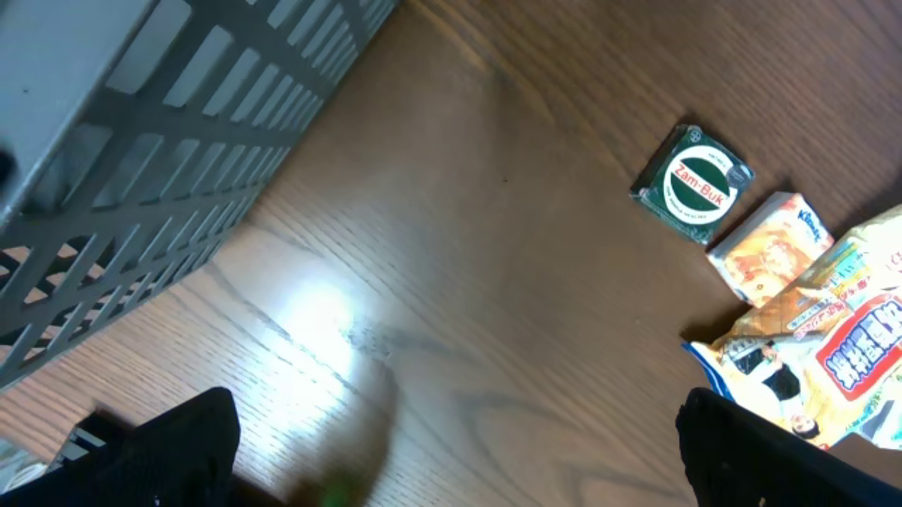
Operator: The gripper must shift which way to line up with the dark green box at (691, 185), left or right?
Robot: Right
Operator: How far back from the lens is the dark green box?
Robot: 32.7 cm
